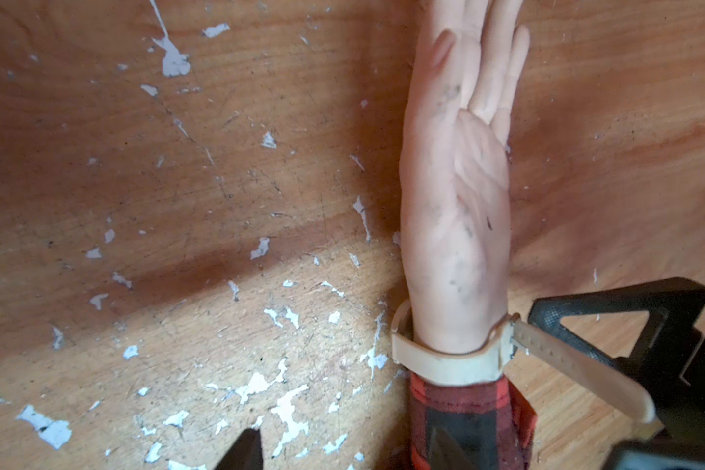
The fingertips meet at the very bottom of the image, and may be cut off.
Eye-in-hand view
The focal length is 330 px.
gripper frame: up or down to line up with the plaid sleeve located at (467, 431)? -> down
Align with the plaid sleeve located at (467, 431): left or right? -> right
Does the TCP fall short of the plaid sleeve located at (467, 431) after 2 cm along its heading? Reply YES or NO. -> YES
